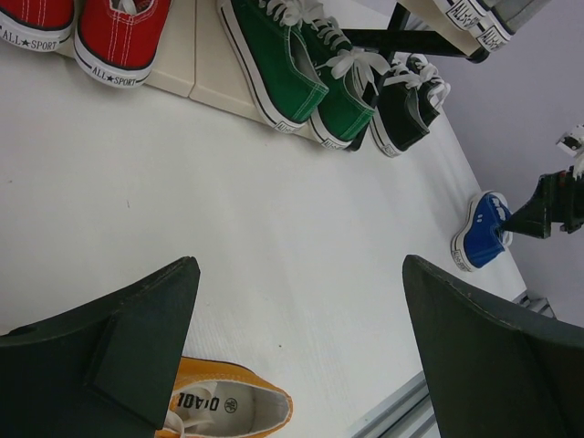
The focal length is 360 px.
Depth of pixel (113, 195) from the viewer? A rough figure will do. About 318 millimeters.
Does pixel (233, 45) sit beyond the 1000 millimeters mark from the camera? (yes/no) no
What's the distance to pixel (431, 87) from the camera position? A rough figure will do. The depth is 644 millimeters.
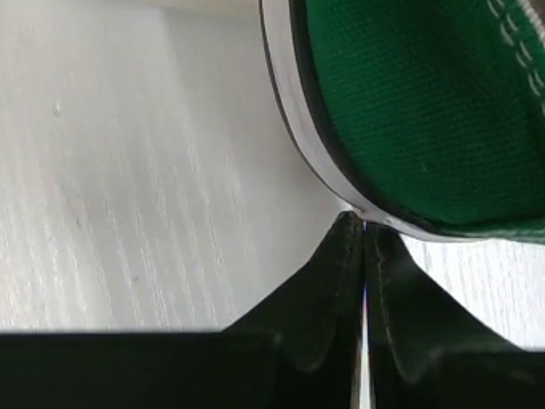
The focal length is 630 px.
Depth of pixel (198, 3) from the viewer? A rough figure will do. About 131 millimeters.
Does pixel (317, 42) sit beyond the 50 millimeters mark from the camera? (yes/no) yes
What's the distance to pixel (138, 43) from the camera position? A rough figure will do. The depth is 152 millimeters.
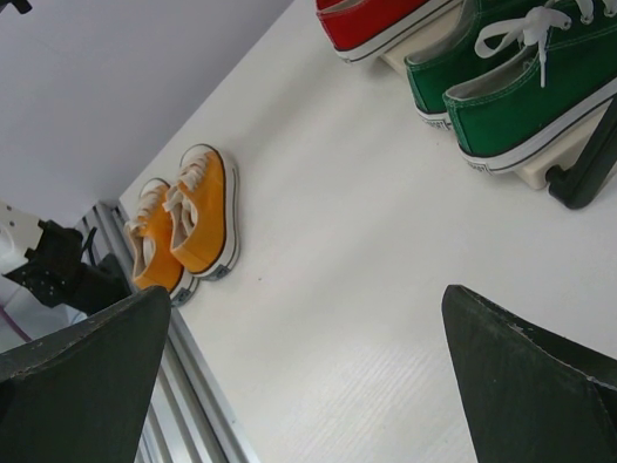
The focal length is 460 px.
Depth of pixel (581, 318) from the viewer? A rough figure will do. About 309 millimeters.
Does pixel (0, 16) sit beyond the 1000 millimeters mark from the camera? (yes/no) no
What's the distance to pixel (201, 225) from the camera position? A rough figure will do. The depth is 542 millimeters.
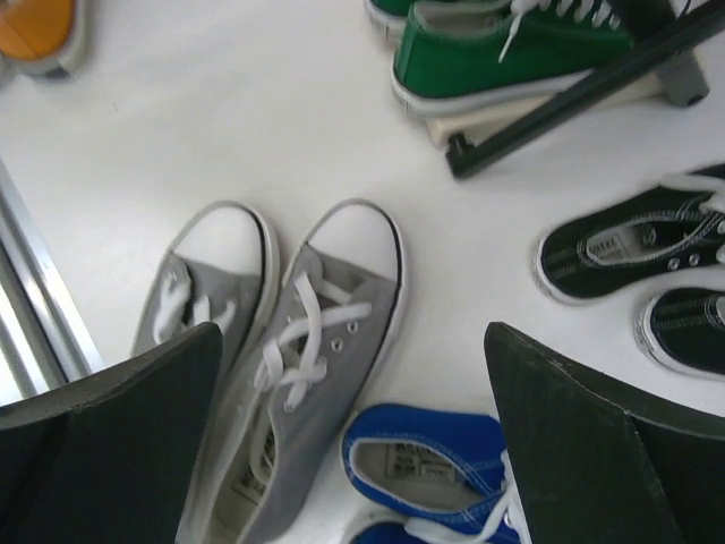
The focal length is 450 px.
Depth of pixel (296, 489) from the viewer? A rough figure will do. About 276 millimeters.
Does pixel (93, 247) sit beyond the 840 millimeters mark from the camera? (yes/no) no
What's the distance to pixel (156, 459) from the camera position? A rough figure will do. The depth is 103 millimeters.
